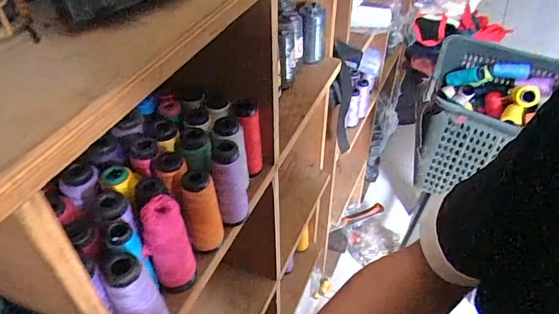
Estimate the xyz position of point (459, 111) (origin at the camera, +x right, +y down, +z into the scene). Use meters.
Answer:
(0.449, -0.113, 1.083)

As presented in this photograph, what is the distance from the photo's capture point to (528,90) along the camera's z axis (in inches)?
47.15

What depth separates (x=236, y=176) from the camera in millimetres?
512

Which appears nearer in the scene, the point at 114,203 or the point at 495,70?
the point at 114,203

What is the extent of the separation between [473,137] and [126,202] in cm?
92.6

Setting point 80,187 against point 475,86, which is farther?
point 475,86

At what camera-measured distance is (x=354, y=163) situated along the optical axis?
150.9 centimetres

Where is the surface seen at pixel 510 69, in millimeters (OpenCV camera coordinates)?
(700, -265, 1310)

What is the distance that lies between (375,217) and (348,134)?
58.3 cm

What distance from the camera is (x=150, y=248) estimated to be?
0.431m

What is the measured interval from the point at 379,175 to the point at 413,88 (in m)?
0.504

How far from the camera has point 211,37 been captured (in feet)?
1.240

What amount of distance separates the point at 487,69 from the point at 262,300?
3.221 ft

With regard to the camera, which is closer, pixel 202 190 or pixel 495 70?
pixel 202 190

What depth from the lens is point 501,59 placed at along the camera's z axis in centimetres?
131.2

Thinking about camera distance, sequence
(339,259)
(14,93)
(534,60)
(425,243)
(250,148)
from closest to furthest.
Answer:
1. (14,93)
2. (425,243)
3. (250,148)
4. (534,60)
5. (339,259)

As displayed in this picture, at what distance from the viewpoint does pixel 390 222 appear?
1.758 meters

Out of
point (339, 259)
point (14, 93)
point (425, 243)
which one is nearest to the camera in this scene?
point (14, 93)

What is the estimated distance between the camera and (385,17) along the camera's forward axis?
104.4 cm

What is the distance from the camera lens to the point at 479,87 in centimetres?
131.8

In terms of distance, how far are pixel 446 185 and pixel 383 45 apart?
43.6 centimetres

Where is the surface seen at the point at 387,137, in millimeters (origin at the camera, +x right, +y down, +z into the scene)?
(407, -72, 1627)
